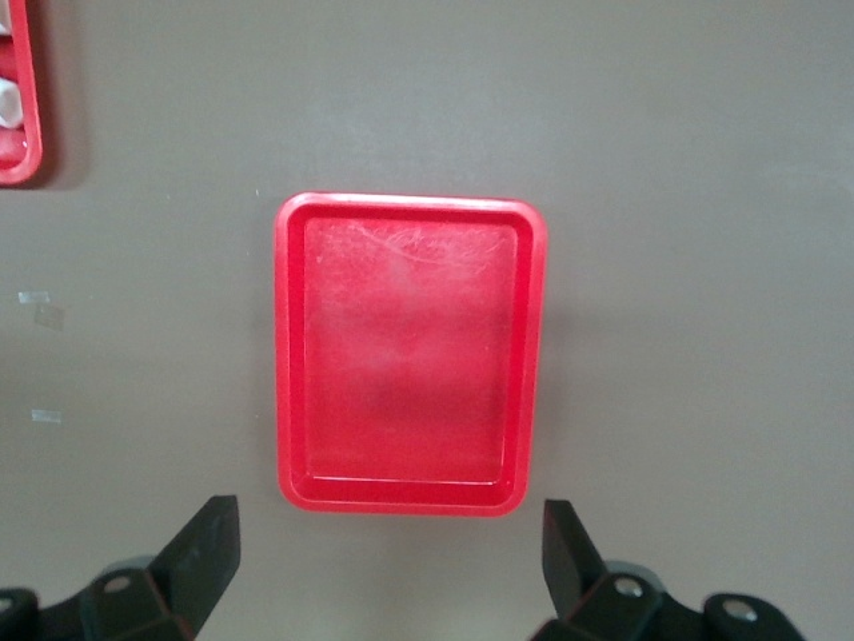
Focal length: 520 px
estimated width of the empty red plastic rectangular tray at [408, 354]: 267mm
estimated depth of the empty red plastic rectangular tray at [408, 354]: 551mm
